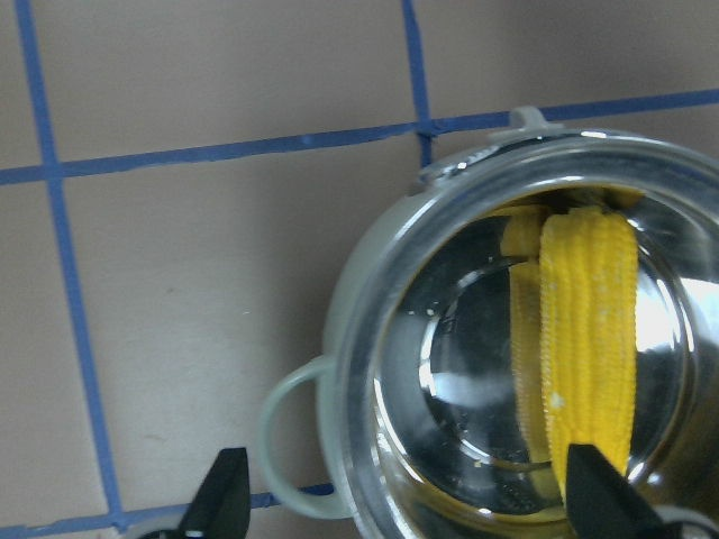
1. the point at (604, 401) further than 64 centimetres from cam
No.
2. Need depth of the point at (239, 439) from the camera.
35.6 centimetres.
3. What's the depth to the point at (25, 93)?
33.2 centimetres.
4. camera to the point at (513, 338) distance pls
32.0 centimetres.
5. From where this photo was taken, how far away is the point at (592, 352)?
26.6 centimetres.
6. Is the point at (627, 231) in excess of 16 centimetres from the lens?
Yes.
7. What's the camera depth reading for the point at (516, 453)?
32.6 centimetres.
